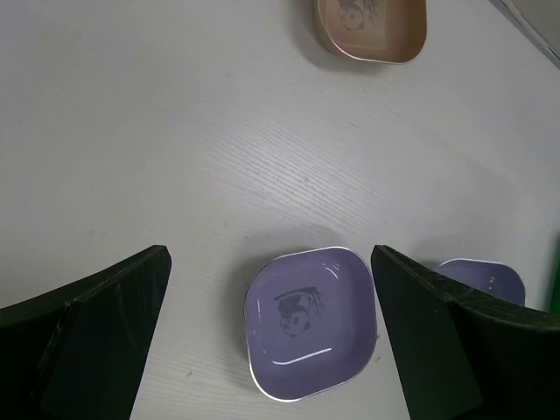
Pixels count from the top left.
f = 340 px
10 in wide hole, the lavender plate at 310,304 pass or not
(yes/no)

Yes

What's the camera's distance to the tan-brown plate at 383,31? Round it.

About 16 in

